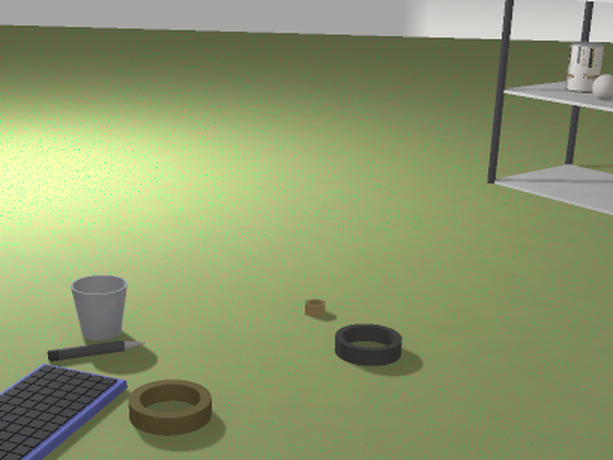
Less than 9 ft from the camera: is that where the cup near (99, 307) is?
Yes.
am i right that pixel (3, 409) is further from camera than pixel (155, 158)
No.
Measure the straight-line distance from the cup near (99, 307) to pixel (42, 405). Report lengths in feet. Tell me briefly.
Roughly 0.8 ft.
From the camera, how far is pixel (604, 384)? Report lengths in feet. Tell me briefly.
4.2 ft.
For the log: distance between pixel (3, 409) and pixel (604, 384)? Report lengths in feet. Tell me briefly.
They're about 2.6 ft apart.
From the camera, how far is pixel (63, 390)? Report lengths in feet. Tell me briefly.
Approximately 3.9 ft.
